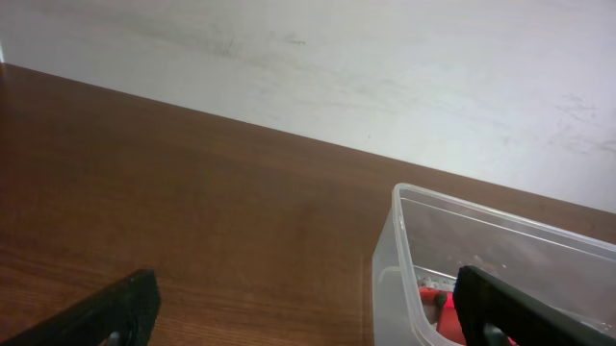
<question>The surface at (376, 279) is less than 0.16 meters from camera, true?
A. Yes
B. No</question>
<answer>B</answer>
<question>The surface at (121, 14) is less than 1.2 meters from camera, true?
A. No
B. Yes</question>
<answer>B</answer>
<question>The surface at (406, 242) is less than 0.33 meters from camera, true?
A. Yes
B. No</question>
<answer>A</answer>
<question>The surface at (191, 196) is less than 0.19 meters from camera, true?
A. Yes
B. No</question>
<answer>B</answer>
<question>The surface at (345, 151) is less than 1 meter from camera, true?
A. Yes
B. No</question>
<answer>A</answer>
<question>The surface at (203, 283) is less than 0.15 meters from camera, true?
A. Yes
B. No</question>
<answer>B</answer>
